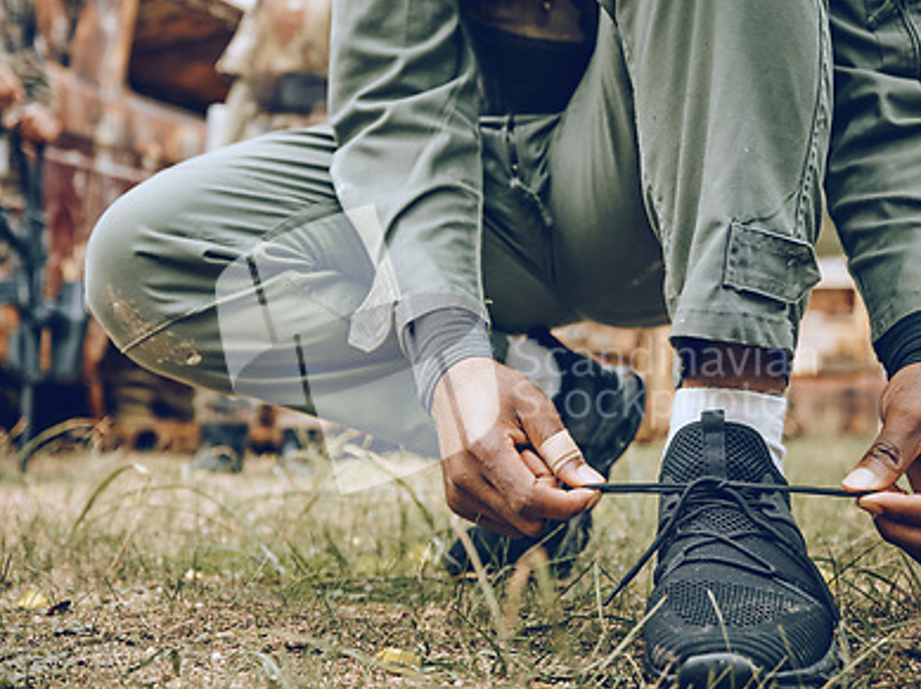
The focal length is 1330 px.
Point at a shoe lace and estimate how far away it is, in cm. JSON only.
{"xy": [711, 498], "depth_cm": 87.6}
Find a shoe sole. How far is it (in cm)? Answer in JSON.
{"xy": [746, 683], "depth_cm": 78.3}
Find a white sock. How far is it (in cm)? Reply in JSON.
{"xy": [737, 413], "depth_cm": 87.9}
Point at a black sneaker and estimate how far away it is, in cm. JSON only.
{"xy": [735, 581], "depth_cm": 83.3}
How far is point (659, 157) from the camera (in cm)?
93.2
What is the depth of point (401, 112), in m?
1.099
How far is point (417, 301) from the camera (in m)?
0.981
